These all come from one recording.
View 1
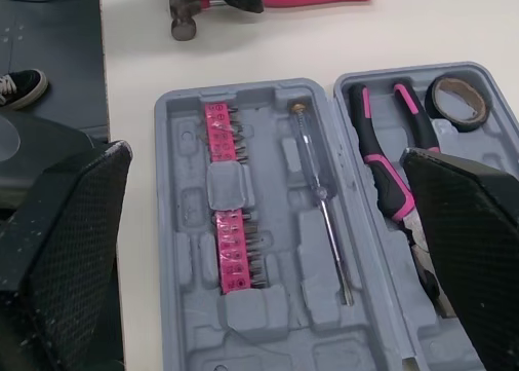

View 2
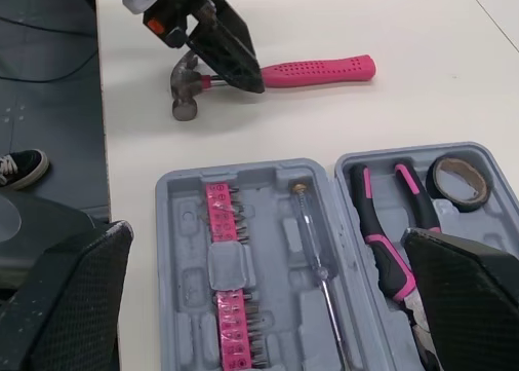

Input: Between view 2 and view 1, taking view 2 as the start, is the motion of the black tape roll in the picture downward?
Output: No.
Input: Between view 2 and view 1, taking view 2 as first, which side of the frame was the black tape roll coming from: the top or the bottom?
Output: The bottom.
